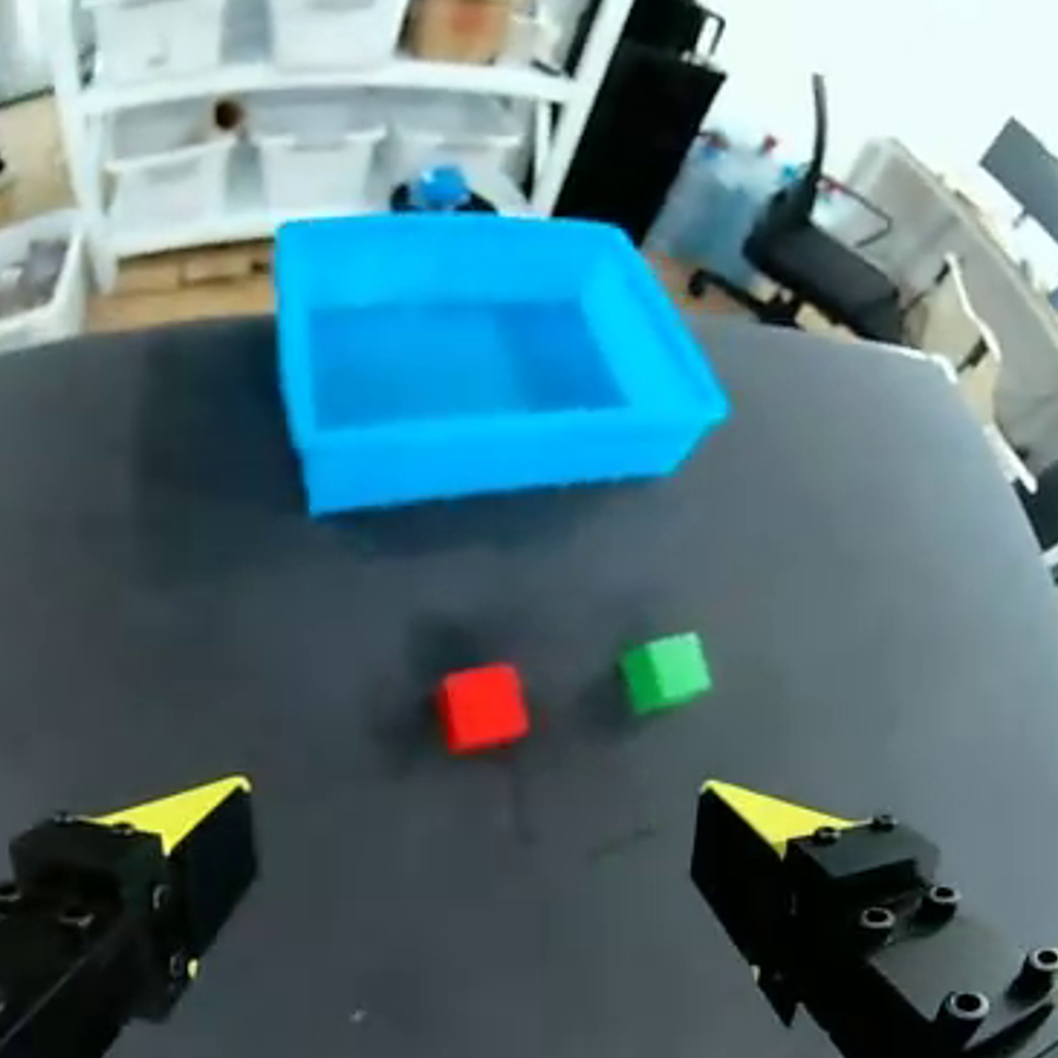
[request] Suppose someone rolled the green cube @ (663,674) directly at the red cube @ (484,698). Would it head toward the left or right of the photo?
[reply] left
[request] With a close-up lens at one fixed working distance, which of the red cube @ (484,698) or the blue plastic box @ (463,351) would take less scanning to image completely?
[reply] the red cube
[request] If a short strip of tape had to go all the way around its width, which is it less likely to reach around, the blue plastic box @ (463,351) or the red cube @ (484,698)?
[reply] the blue plastic box
